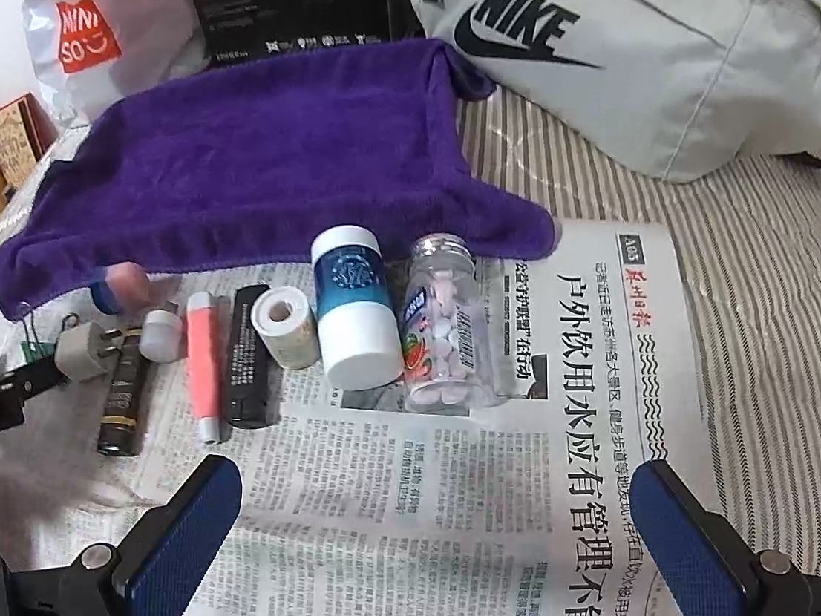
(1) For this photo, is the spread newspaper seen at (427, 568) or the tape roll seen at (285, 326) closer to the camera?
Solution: The spread newspaper is nearer.
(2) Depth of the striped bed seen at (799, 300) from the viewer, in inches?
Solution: The camera is 9.1 in from the striped bed seen at (799, 300).
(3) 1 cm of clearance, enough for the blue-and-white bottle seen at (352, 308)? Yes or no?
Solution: No.
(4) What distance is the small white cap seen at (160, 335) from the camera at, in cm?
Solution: 21.0 cm from the camera.
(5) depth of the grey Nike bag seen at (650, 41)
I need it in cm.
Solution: Roughly 21.0 cm from the viewpoint.
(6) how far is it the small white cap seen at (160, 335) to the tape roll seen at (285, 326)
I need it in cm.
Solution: Somewhere around 7.9 cm.
